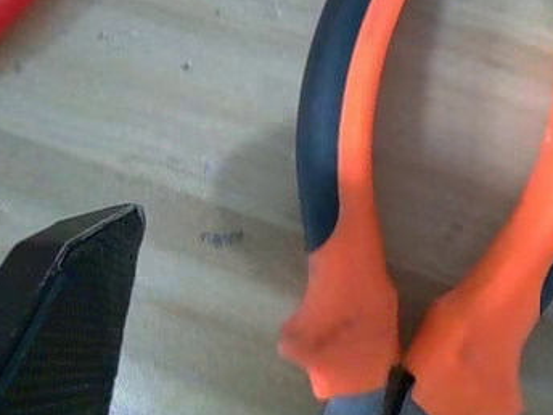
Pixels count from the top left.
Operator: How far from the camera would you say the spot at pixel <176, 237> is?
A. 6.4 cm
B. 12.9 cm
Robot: B
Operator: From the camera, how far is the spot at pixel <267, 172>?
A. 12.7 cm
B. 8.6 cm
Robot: A
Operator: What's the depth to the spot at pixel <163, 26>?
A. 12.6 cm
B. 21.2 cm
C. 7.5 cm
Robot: A
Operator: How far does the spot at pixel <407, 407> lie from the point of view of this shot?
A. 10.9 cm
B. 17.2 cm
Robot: A
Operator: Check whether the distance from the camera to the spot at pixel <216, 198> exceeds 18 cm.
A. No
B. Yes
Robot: A
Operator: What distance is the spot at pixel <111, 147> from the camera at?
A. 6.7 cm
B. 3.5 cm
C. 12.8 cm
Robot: C
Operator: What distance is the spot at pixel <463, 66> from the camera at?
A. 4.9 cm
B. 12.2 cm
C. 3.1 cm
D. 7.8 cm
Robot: B
